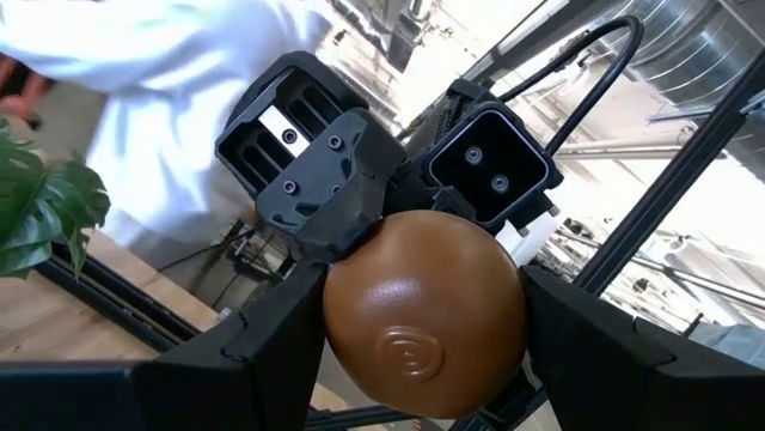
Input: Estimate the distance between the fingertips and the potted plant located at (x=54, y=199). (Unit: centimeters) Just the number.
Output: 41.5
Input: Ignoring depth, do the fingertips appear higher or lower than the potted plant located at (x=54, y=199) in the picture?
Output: lower
